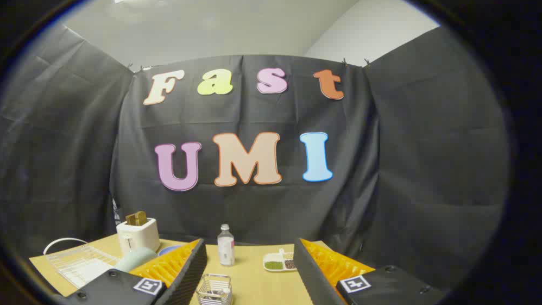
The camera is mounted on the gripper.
The distance from the camera to the point at 318,144 is 98.7cm.
Seen from the camera, the point at 265,206 lies at a depth of 90.5cm.
Relative to the camera, the point at 222,109 sits at a depth of 102.3cm.
The point at 259,54 and the point at 146,206 are 146.7cm apart.
